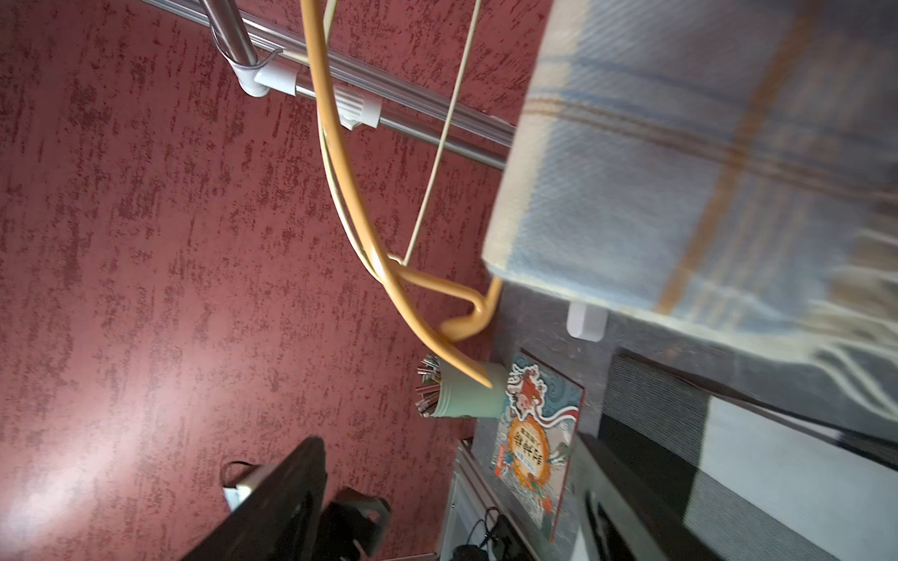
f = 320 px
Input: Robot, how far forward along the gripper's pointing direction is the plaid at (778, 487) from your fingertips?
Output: 10.5cm.
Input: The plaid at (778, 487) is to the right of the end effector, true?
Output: Yep.
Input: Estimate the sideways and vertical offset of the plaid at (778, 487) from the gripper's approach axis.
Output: 28.6cm right, 18.6cm down.
